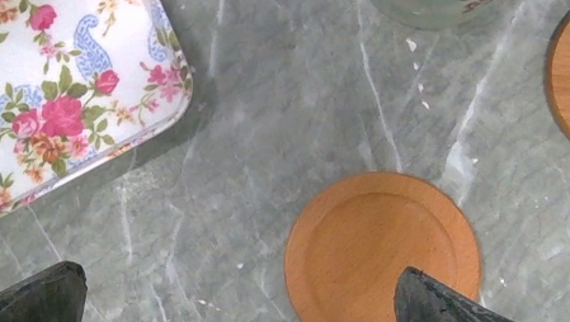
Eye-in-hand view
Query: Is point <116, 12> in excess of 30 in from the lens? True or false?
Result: False
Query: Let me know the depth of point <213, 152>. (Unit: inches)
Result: 11.1 in
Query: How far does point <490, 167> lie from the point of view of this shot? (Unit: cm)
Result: 26.2 cm
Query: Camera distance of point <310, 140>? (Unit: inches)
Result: 10.9 in
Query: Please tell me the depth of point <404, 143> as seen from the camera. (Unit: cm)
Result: 27.0 cm
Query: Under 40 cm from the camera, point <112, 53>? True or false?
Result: True
